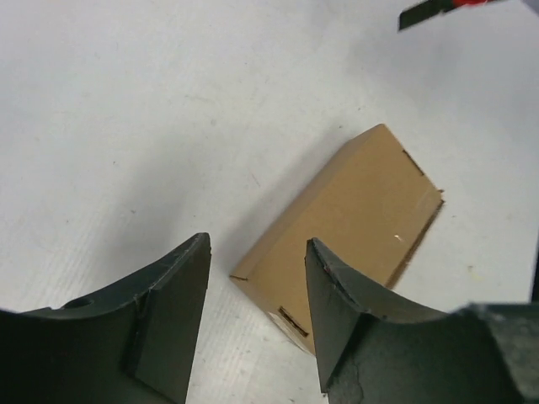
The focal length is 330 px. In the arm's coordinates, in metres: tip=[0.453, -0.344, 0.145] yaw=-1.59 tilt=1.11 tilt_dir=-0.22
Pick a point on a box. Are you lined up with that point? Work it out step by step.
Box: pixel (371, 204)
Spot straight below the gripper: (206, 253)
Offset right in the picture ~ 0.120 m
Offset up in the picture ~ 0.040 m
Picture right, in the arm's axes = (cos(yaw), sin(yaw)) = (cos(-1.59), sin(-1.59)) = (-0.019, -1.000)
Picture up, in the arm's axes = (-sin(yaw), cos(yaw)) = (1.000, -0.019)
Move = offset right * picture right + offset up * picture up = 0.120 * (-0.019, -1.000) + 0.040 * (1.000, -0.019) = (0.038, -0.121) m
New position = tip + move = (0.453, -0.344) + (0.038, -0.121) = (0.491, -0.465) m
Length of the move = sqrt(0.038**2 + (-0.121)**2) = 0.127 m
Lined up (within 0.02 m)? 0.127 >= 0.02, so no
